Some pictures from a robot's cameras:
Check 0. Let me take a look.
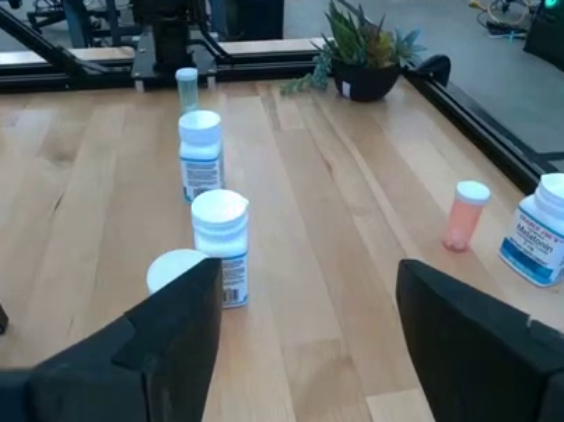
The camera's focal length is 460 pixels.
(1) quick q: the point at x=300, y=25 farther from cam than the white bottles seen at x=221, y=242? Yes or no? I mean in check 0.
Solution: Yes.
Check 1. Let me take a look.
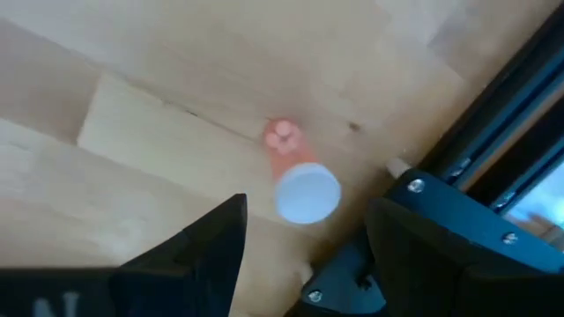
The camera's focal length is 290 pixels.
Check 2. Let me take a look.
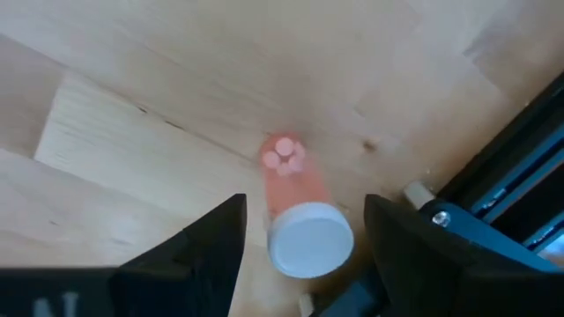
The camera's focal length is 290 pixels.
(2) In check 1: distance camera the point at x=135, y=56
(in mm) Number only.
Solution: 135
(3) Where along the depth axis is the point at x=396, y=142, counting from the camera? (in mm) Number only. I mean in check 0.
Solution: 564
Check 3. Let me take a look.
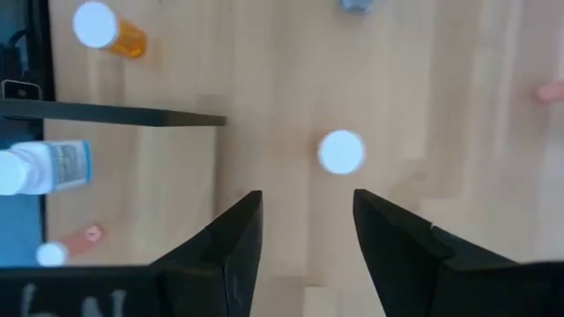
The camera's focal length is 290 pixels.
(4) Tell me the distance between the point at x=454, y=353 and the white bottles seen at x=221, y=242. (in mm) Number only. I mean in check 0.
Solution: 245
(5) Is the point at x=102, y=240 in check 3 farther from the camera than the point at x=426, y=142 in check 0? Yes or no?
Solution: No.
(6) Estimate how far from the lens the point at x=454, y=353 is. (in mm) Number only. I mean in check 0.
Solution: 81
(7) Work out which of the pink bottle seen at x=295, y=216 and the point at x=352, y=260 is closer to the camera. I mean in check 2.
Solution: pink bottle seen at x=295, y=216
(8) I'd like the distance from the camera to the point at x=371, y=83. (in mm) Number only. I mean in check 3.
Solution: 342
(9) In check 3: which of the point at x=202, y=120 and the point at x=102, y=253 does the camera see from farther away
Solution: point at x=102, y=253
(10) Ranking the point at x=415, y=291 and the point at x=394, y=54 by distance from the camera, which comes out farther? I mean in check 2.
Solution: point at x=394, y=54
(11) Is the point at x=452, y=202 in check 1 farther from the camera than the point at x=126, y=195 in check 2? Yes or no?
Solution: Yes.
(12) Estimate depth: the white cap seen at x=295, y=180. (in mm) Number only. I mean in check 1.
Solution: 111
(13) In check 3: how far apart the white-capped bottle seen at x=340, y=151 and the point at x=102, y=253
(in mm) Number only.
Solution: 302
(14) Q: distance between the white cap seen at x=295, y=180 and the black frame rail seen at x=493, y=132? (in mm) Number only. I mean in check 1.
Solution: 140
